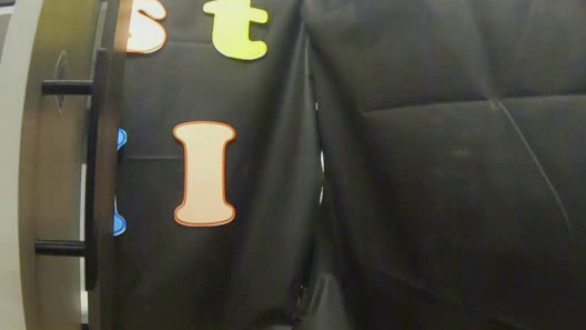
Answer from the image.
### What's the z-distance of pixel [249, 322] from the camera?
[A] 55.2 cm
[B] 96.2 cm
[B] 96.2 cm

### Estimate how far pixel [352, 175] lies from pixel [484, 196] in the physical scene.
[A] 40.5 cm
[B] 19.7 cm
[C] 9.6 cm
[A] 40.5 cm

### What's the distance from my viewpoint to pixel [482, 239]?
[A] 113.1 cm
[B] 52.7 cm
[B] 52.7 cm

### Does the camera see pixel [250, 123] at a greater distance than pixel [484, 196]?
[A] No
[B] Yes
[B] Yes

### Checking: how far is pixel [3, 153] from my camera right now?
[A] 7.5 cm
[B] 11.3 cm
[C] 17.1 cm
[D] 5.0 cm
[B] 11.3 cm

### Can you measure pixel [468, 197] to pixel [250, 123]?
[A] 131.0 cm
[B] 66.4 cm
[B] 66.4 cm

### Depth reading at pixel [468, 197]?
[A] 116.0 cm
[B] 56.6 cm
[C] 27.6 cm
[B] 56.6 cm

